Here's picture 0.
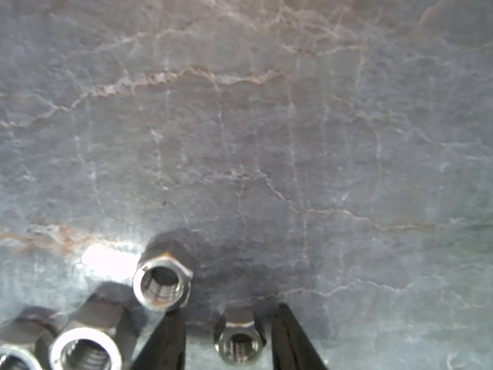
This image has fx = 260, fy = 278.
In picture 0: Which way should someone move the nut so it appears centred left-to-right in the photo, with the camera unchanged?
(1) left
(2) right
(2) right
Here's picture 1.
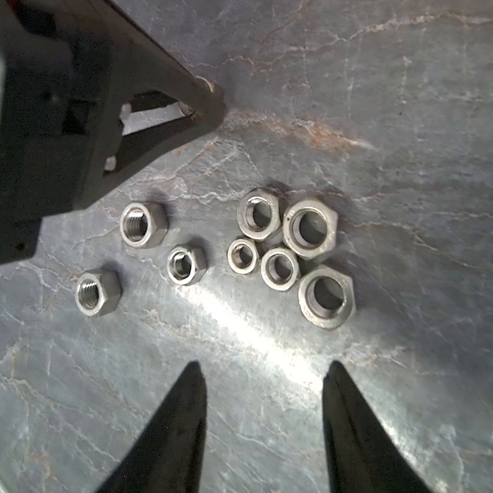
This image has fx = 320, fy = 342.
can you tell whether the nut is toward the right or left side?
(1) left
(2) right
(2) right
